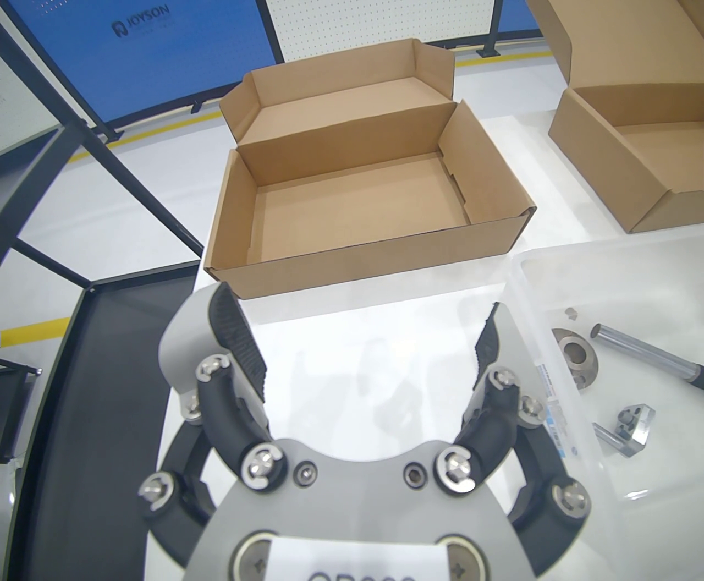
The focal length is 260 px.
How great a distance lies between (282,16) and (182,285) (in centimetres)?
196.2

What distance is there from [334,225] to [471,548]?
0.337 meters

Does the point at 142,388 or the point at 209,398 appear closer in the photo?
the point at 209,398

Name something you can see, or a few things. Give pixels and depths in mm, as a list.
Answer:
- tray (516, 263): 197 mm

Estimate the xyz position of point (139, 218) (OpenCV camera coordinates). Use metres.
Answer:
(-0.806, -0.297, 1.029)

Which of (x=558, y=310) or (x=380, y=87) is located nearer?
(x=558, y=310)

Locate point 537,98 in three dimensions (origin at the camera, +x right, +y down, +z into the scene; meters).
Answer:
(0.966, -0.943, 1.196)

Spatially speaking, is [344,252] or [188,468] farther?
[344,252]

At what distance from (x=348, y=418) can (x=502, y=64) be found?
2101 millimetres

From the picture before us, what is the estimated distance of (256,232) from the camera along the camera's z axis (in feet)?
1.198

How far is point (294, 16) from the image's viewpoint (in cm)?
149.9

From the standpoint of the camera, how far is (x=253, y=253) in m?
0.347

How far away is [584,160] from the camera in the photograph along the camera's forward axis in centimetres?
32.3

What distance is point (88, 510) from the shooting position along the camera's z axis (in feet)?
1.011

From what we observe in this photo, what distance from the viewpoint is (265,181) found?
396 millimetres

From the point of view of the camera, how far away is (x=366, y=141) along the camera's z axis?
1.211 feet

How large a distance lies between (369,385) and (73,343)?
626 millimetres

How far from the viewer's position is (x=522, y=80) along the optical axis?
1.307 m
